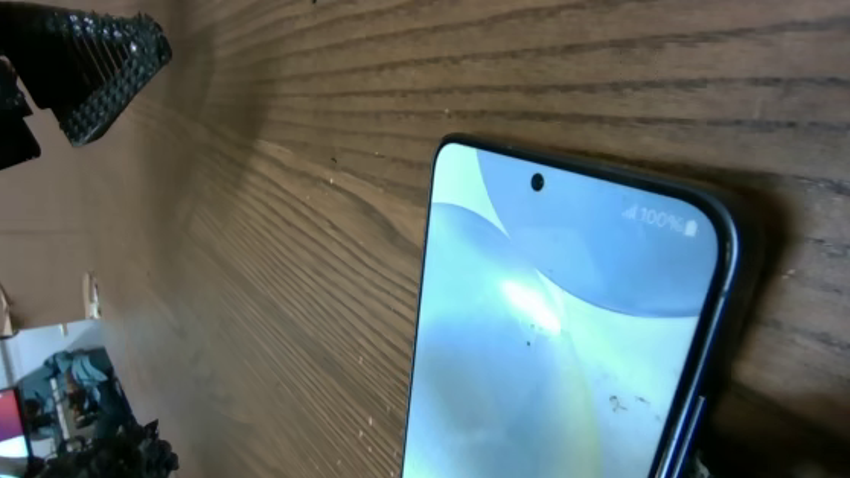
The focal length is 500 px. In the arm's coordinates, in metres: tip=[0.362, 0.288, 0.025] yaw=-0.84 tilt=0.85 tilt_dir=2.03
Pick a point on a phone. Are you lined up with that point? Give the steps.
Phone: at (552, 381)
Going straight down, the gripper lands at: (493, 409)
Offset right in the picture ≈ 0.014 m
Offset up in the picture ≈ 0.013 m
Picture right, in the arm's axes = (cos(yaw), sin(yaw)) = (cos(-0.84), sin(-0.84)) = (0.667, -0.745)
Picture up, in the arm's axes = (-sin(yaw), cos(yaw)) = (0.745, 0.667)
Move = offset right × picture right + offset up × picture up = 0.014 × (0.667, -0.745) + 0.013 × (0.745, 0.667) = (0.019, -0.002) m
New position = tip + move = (0.362, 0.288) + (0.019, -0.002) = (0.381, 0.286) m
Distance to move = √(0.019² + (-0.002)²) = 0.019 m
Lined up (within 0.02 m)? 0.019 < 0.02, so yes
